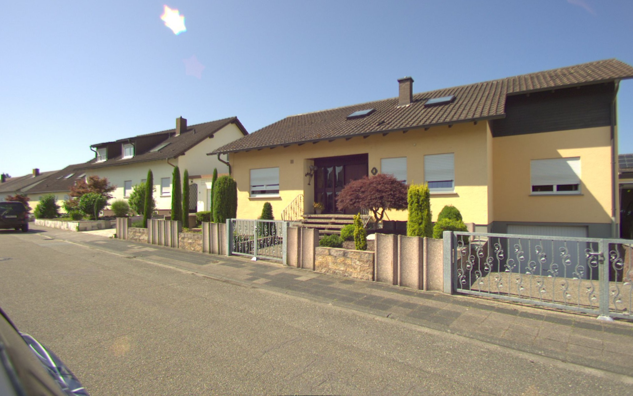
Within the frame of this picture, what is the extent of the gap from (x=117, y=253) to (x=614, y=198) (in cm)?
1630

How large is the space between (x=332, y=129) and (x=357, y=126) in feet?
3.70

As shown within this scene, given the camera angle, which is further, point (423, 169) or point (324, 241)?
point (423, 169)

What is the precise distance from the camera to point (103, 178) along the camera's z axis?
29.3 metres

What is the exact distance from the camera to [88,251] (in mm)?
10583

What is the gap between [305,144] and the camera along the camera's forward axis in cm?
1378

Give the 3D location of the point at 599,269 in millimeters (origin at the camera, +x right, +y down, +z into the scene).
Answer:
(9800, 2389, 11187)

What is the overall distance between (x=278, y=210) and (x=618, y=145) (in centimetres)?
1239

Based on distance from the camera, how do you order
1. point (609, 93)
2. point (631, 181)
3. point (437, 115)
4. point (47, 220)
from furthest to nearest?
1. point (47, 220)
2. point (631, 181)
3. point (609, 93)
4. point (437, 115)

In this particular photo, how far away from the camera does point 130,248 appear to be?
11088mm

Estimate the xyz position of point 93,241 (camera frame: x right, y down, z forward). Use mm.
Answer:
(-9097, 1794, 13729)

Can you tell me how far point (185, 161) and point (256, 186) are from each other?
11.9 meters

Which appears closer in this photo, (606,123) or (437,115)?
(437,115)

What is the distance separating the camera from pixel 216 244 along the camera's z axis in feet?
32.3

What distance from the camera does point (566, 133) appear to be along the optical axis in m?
11.7

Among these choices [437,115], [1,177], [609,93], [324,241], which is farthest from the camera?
[1,177]

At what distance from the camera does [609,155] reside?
11072 millimetres

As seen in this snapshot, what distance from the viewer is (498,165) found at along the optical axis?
12.8 metres

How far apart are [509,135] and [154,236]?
14136 millimetres

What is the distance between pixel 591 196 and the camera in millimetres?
11314

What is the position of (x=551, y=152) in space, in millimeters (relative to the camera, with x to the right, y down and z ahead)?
(8734, -1556, 11983)

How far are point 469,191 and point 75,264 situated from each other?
11271 millimetres
